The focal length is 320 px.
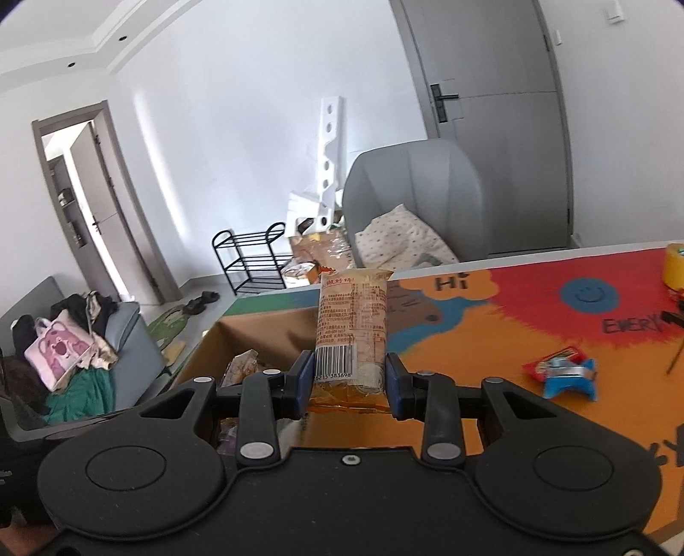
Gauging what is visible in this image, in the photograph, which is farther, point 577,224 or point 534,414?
point 577,224

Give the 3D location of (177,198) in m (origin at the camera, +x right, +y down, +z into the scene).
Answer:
(-1.476, -0.711, 2.359)

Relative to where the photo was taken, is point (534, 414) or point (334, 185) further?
point (334, 185)

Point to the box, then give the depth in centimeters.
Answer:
(265, 329), 34.8 centimeters

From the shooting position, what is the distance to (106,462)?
0.04 m

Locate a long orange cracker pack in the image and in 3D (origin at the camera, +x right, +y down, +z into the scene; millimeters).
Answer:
(353, 325), at (1, 19, 141)

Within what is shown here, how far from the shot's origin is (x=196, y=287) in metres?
2.73

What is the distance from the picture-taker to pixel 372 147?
179.4 cm

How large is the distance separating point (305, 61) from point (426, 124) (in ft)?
2.75

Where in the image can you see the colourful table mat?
[513, 342]

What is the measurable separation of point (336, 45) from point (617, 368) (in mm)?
1987

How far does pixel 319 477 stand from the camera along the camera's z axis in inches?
1.98

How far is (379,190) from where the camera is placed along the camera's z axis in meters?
1.04

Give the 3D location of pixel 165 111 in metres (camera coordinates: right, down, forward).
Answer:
(-1.489, -1.362, 1.963)

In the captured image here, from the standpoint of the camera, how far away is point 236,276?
8.330 feet

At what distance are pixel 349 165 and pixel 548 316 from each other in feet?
5.63

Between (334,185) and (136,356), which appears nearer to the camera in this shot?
(136,356)

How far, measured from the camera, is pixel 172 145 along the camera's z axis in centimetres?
210.3

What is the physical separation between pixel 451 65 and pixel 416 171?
99.5 centimetres

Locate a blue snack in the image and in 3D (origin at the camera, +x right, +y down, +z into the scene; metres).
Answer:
(564, 372), at (0.199, 0.084, 0.242)

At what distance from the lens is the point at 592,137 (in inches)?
43.63
